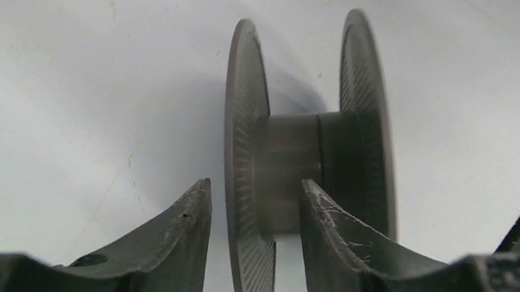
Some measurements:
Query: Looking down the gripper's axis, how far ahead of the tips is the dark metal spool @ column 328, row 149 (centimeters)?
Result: 4.2
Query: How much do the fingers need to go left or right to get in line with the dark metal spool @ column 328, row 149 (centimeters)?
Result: 3.7 right
